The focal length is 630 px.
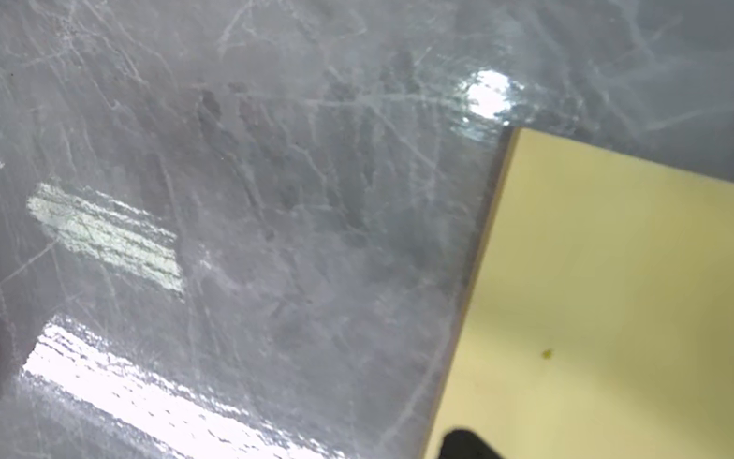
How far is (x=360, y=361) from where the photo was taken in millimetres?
177

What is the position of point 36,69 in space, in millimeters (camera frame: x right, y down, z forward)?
(-95, -42, 164)

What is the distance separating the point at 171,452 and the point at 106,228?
0.061 metres

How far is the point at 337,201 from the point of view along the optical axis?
0.171m

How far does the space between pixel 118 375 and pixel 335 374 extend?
0.061 meters

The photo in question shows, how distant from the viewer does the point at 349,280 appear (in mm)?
174

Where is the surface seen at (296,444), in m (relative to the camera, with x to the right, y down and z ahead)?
(-0.020, 0.052, 0.180)

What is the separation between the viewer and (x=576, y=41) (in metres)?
0.167

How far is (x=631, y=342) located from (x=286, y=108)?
3.45 inches

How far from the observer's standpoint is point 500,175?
0.167 metres

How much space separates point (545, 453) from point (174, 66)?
12.1 centimetres

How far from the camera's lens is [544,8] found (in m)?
0.166

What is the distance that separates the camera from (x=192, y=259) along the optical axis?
17.3 centimetres

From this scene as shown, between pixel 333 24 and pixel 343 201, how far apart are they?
43 mm

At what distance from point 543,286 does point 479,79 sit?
46mm

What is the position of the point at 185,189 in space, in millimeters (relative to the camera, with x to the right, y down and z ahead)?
(-49, -9, 170)

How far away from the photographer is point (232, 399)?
0.585 feet

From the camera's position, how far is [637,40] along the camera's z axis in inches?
6.59
